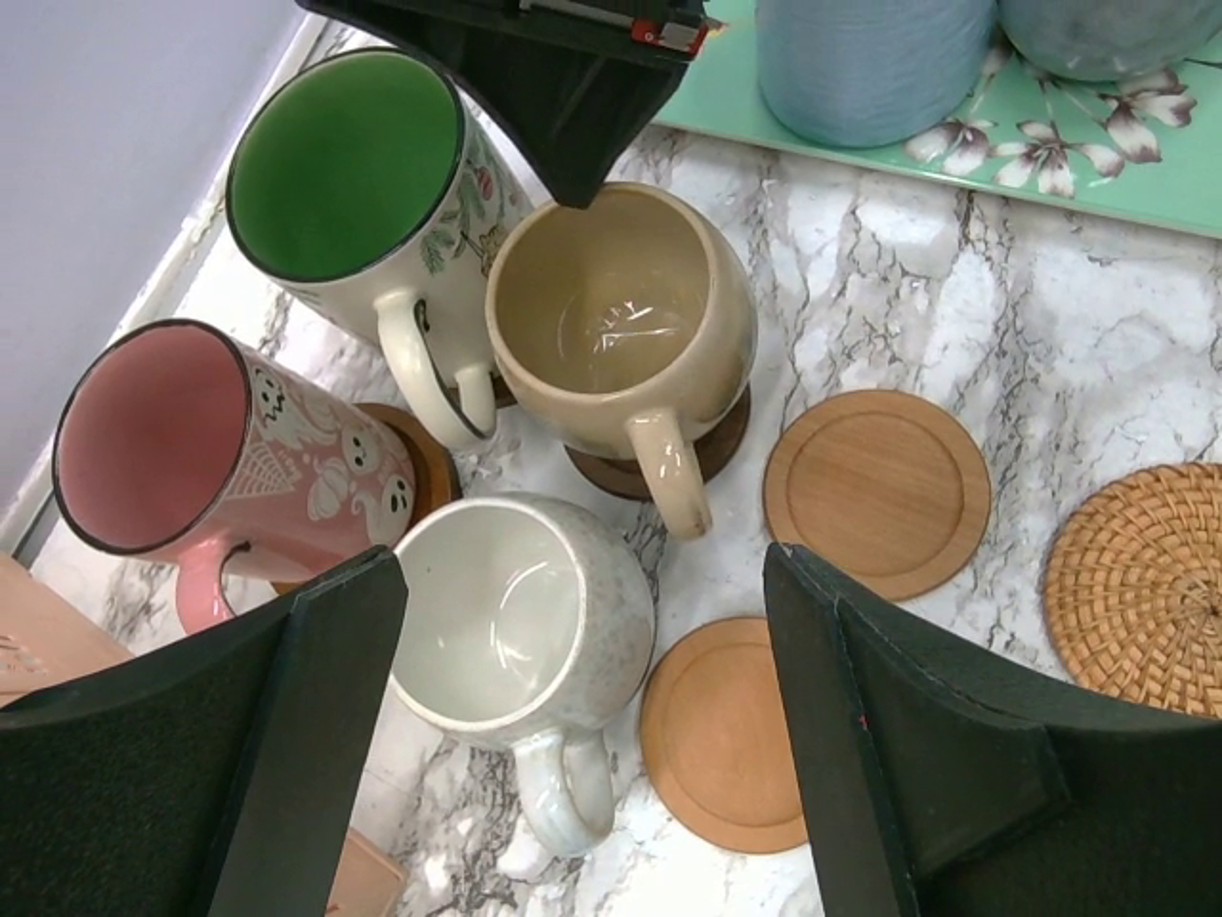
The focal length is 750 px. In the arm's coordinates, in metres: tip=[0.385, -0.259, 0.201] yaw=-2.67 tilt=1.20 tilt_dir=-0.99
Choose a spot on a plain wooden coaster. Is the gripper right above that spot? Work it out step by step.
Plain wooden coaster: at (875, 478)
Where the gripper would land: (713, 639)
Error right in the picture ≈ 0.070 m
Error up in the picture ≈ 0.063 m
Picture right, in the arm's axes = (cos(yaw), sin(yaw)) = (cos(-2.67), sin(-2.67)) = (-0.891, -0.454)
Picture up, in the arm's axes = (-sin(yaw), cos(yaw)) = (0.454, -0.891)
Move = error right × picture right + error up × picture up = 0.070 × (-0.891, -0.454) + 0.063 × (0.454, -0.891) = (-0.034, -0.088) m
Goal = tip + move = (0.385, -0.259) + (-0.034, -0.088) = (0.351, -0.347) m
Distance to move = √((-0.034)² + (-0.088)²) = 0.094 m
Lined up (within 0.02 m)? 0.094 ≥ 0.02, so no
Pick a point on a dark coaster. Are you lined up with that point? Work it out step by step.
Dark coaster: at (621, 478)
Where the gripper would land: (713, 639)
Error right in the picture ≈ -0.038 m
Error up in the picture ≈ 0.072 m
Picture right, in the arm's axes = (cos(yaw), sin(yaw)) = (cos(-2.67), sin(-2.67)) = (-0.891, -0.454)
Picture up, in the arm's axes = (-sin(yaw), cos(yaw)) = (0.454, -0.891)
Move = error right × picture right + error up × picture up = -0.038 × (-0.891, -0.454) + 0.072 × (0.454, -0.891) = (0.067, -0.047) m
Goal = tip + move = (0.385, -0.259) + (0.067, -0.047) = (0.452, -0.306) m
Distance to move = √(0.067² + (-0.047)²) = 0.082 m
Lined up (within 0.02 m)? 0.082 ≥ 0.02, so no
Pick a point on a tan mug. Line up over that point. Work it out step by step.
Tan mug: at (621, 314)
Where the gripper would land: (713, 639)
Error right in the picture ≈ -0.026 m
Error up in the picture ≈ 0.130 m
Picture right, in the arm's axes = (cos(yaw), sin(yaw)) = (cos(-2.67), sin(-2.67)) = (-0.891, -0.454)
Picture up, in the arm's axes = (-sin(yaw), cos(yaw)) = (0.454, -0.891)
Move = error right × picture right + error up × picture up = -0.026 × (-0.891, -0.454) + 0.130 × (0.454, -0.891) = (0.082, -0.104) m
Goal = tip + move = (0.385, -0.259) + (0.082, -0.104) = (0.467, -0.363) m
Distance to move = √(0.082² + (-0.104)²) = 0.132 m
Lined up before the move (within 0.02 m)? 0.132 ≥ 0.02, so no
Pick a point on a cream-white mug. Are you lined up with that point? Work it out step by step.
Cream-white mug: at (527, 625)
Where the gripper would land: (713, 639)
Error right in the picture ≈ -0.080 m
Error up in the picture ≈ 0.008 m
Picture right, in the arm's axes = (cos(yaw), sin(yaw)) = (cos(-2.67), sin(-2.67)) = (-0.891, -0.454)
Picture up, in the arm's axes = (-sin(yaw), cos(yaw)) = (0.454, -0.891)
Move = error right × picture right + error up × picture up = -0.080 × (-0.891, -0.454) + 0.008 × (0.454, -0.891) = (0.075, 0.029) m
Goal = tip + move = (0.385, -0.259) + (0.075, 0.029) = (0.460, -0.230) m
Distance to move = √(0.075² + 0.029²) = 0.080 m
Lined up (within 0.02 m)? 0.080 ≥ 0.02, so no
